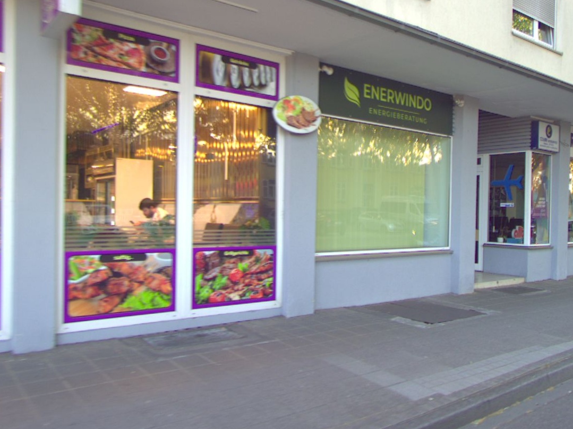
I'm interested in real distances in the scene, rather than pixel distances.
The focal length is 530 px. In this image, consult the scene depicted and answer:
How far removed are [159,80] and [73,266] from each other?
6.56ft

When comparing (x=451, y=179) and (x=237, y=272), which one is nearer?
(x=237, y=272)

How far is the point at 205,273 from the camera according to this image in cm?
587

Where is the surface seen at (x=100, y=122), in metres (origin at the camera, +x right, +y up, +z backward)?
(-4.14, 1.97, -11.79)

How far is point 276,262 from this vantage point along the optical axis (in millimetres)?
6487

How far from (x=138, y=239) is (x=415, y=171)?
17.1 ft

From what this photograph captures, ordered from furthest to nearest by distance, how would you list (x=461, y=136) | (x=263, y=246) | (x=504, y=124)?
(x=504, y=124)
(x=461, y=136)
(x=263, y=246)

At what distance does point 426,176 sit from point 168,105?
4744mm

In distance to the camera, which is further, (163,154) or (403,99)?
(163,154)

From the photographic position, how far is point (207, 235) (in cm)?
601

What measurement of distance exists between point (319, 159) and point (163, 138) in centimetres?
335

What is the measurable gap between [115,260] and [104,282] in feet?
0.77

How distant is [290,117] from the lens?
20.5 ft

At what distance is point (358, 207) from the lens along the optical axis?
812cm

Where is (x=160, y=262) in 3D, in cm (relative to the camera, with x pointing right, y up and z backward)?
(-133, -49, -557)

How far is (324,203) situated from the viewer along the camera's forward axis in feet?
25.3

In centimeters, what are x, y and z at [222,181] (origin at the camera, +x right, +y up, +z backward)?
(-95, 46, -777)

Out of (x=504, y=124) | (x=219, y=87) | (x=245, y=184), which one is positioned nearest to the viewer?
(x=219, y=87)

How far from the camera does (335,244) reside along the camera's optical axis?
7.87 metres

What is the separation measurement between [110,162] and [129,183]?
1.75ft

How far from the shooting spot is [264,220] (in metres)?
6.54

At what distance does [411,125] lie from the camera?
8.01 meters

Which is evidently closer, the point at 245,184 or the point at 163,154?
the point at 245,184
